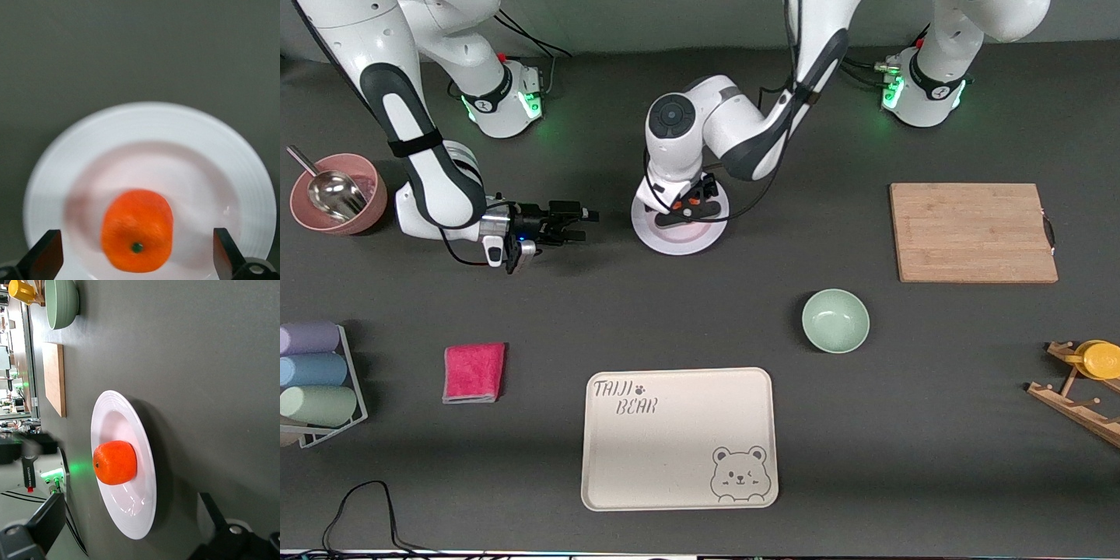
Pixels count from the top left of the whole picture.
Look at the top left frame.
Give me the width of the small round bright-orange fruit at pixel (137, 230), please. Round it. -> 6 cm
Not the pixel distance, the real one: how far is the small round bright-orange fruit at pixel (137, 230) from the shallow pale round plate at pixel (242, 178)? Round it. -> 11 cm
